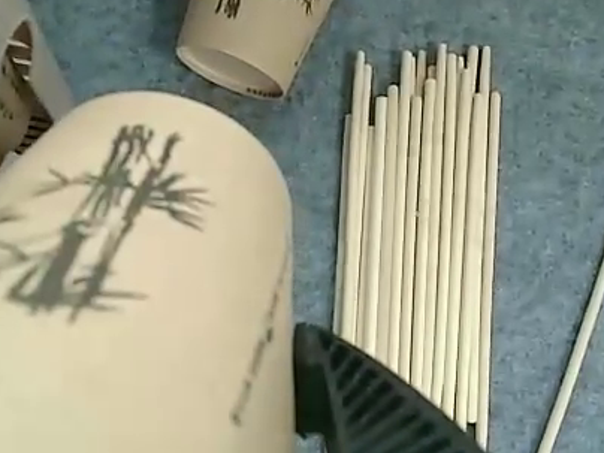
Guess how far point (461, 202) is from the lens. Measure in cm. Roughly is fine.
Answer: Roughly 34 centimeters from the viewpoint.
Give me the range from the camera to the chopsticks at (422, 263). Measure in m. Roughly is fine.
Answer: Close to 0.33 meters.
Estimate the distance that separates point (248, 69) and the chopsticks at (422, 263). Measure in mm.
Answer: Just about 127 millimeters.
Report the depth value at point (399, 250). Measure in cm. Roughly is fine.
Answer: Approximately 33 centimeters.
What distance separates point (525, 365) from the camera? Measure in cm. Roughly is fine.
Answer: 32 centimeters from the camera.
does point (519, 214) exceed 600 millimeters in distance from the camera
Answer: no
